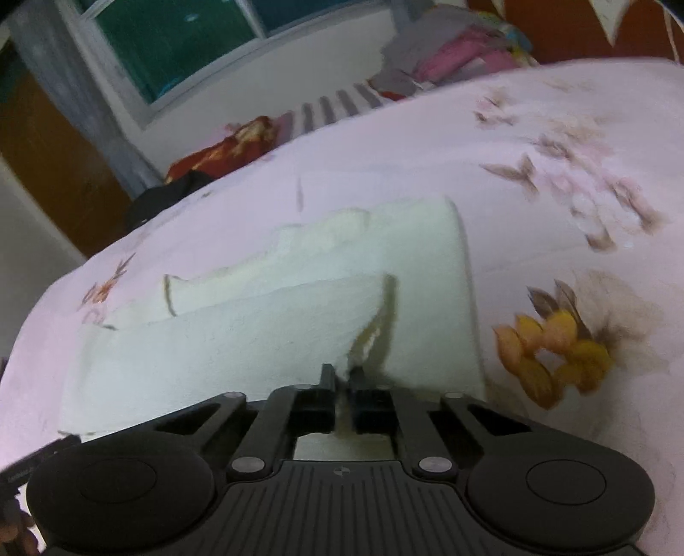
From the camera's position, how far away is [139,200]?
1017mm

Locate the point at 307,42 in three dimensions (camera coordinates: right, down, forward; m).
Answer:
(-0.181, -1.352, 1.295)

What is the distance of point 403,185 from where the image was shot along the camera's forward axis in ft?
0.836

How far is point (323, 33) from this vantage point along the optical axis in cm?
126.4

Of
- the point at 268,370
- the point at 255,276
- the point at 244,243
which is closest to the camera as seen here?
the point at 268,370

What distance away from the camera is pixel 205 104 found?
145.4 centimetres

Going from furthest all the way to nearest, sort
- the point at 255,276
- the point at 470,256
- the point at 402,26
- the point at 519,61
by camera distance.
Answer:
the point at 402,26 → the point at 519,61 → the point at 255,276 → the point at 470,256

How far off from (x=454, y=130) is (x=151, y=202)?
110.5 cm

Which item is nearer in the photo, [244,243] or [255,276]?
[255,276]

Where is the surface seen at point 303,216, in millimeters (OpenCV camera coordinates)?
(-34, -71, 276)

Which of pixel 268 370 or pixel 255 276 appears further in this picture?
pixel 255 276

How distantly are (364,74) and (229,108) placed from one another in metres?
0.779

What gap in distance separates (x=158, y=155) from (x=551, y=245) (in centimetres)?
206.7

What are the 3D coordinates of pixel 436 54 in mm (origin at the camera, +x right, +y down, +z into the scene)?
(356, -902, 900)

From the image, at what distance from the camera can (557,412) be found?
0.119 m

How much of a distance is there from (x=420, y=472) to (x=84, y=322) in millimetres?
487

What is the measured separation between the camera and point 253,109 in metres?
1.523

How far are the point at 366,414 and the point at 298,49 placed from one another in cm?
184.5

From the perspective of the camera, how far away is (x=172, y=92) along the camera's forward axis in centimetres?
137.3

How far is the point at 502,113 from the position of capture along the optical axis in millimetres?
277

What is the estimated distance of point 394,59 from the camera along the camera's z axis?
43.95 inches

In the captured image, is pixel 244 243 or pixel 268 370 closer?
pixel 268 370

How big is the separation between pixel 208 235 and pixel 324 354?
0.242m
